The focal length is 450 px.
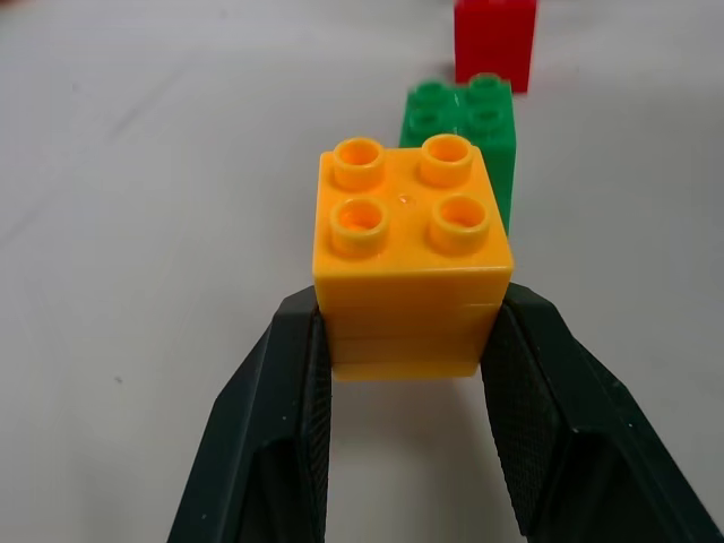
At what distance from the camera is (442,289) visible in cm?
7.4

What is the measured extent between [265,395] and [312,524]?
0.022 m

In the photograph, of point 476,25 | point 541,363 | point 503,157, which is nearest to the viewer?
point 541,363

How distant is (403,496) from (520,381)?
0.040 meters

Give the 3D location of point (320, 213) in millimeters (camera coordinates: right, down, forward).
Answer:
(-8, -11, 83)

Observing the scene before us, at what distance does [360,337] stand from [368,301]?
0.037 feet

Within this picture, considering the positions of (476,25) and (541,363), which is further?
(476,25)

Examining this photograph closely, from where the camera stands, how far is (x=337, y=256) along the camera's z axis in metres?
0.075

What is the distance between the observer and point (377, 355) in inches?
3.51

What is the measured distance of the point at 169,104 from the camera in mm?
257

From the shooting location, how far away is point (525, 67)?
0.619ft

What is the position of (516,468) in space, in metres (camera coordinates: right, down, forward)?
(0.025, 0.032, 0.073)

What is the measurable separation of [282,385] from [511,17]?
177 mm

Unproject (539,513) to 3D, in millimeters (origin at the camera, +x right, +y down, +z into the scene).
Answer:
(26, 36, 66)

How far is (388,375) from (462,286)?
30 mm

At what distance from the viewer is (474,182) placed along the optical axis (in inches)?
3.38

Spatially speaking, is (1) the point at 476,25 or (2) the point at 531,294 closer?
(2) the point at 531,294

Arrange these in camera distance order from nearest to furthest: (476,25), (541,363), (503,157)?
1. (541,363)
2. (503,157)
3. (476,25)

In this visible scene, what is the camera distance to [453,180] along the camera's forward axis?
85 mm

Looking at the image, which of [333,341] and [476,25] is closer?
[333,341]

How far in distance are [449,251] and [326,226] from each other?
2.2cm

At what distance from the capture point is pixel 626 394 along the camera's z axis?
6.2 cm

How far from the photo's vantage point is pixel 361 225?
80 mm
